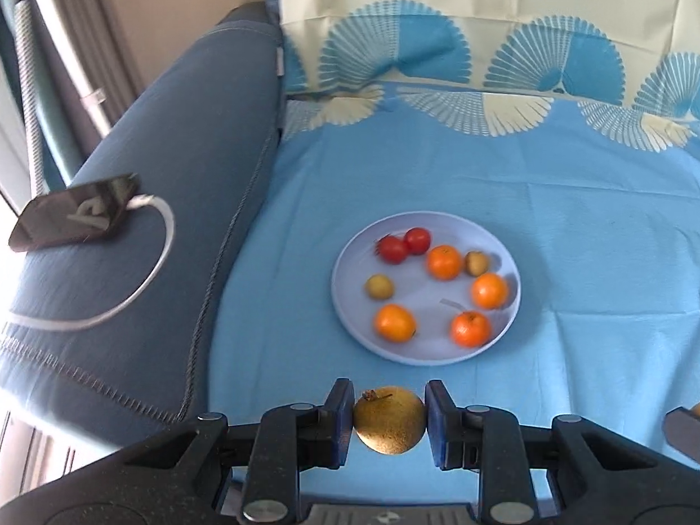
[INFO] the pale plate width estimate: 198 mm
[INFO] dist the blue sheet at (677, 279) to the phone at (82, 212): 667 mm
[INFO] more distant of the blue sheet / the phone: The blue sheet
